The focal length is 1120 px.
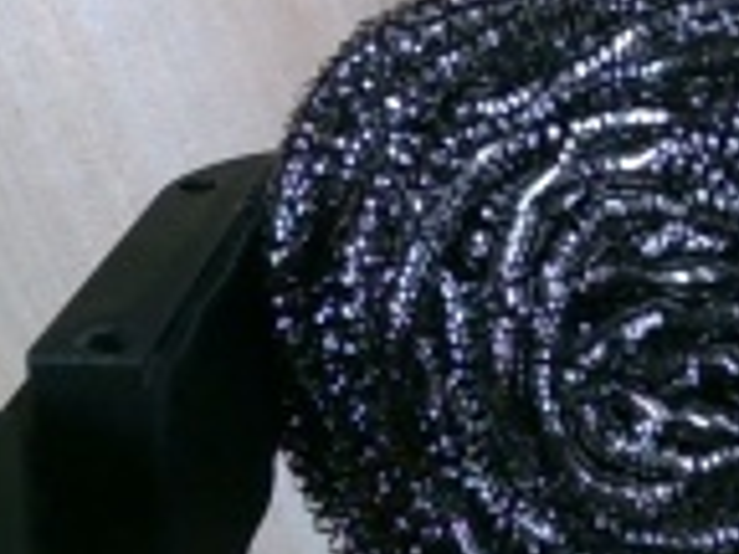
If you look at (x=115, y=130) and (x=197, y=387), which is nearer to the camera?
(x=197, y=387)

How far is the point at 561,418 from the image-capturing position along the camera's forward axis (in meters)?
0.066

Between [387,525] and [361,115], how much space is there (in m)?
0.026

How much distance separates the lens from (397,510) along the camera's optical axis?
71 millimetres

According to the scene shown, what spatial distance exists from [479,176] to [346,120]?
0.010m

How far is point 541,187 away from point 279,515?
0.352 ft

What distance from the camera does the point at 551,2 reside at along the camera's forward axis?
0.067 metres

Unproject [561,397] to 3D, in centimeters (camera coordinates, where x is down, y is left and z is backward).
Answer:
(0.7, -1.1, -6.5)

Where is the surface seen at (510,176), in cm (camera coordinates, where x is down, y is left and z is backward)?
(-0.6, -0.8, -6.5)

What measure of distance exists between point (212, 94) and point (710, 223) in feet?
0.351

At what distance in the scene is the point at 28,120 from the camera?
0.163 metres

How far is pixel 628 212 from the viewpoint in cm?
6.3

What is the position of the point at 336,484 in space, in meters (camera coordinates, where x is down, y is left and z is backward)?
(0.013, 0.002, -0.073)

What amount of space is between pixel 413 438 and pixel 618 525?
1.3 cm

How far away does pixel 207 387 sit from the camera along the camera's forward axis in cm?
7.3

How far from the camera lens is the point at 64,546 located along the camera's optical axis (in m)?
0.068

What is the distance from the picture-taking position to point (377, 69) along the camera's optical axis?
0.233 feet

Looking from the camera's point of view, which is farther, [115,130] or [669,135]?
[115,130]

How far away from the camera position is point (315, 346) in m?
0.071
